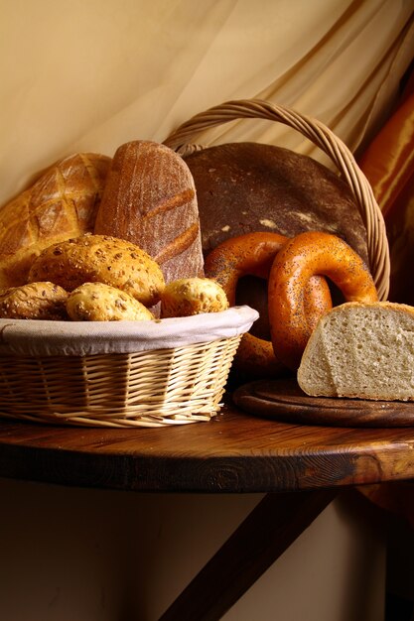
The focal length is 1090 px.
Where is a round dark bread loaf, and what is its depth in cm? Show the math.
Position in the image: (270, 208)
Opposite edges: (234, 143), (334, 302)
Size in the image = sqrt((334 - 234)^2 + (302 - 143)^2) = 188 px
Physical size ≈ 21.0 cm
Depth = focal length * physical size / size in the image = 1090 * 21.0 / 188 = 121.8 cm
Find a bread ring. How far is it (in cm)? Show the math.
Position in the image: (258, 266)
Opposite edges: (245, 234), (276, 374)
Size in the image = sqrt((276 - 245)^2 + (374 - 234)^2) = 143 px
Physical size ≈ 14.8 cm
Depth = focal length * physical size / size in the image = 1090 * 14.8 / 143 = 112.8 cm
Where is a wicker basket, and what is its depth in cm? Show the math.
Position in the image: (319, 141)
Opposite edges: (217, 105), (388, 246)
Size in the image = sqrt((388 - 217)^2 + (246 - 105)^2) = 222 px
Physical size ≈ 24.0 cm
Depth = focal length * physical size / size in the image = 1090 * 24.0 / 222 = 117.8 cm
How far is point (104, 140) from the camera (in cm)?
122.7
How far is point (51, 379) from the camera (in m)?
0.895
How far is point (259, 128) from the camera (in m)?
1.396
